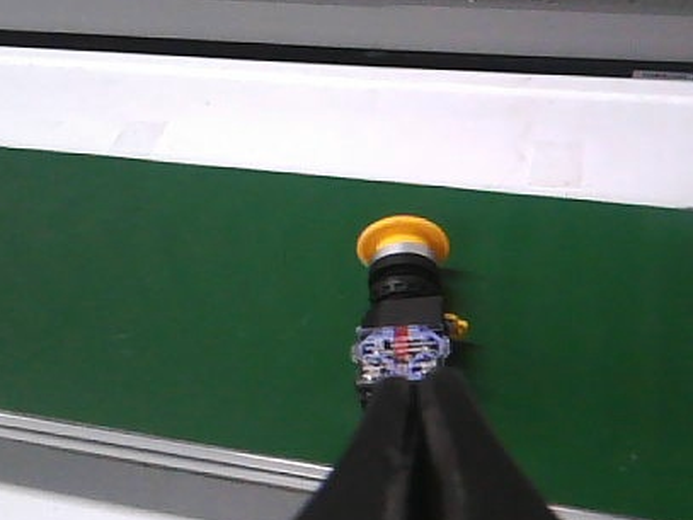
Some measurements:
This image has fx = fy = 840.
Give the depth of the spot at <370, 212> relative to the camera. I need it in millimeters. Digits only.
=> 392
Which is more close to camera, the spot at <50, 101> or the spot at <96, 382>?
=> spot at <96, 382>
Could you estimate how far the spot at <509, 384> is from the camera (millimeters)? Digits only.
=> 319
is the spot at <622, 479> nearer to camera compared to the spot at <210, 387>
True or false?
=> True.
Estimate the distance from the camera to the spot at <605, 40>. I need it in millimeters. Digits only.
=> 533
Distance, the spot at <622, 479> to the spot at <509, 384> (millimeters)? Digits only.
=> 53
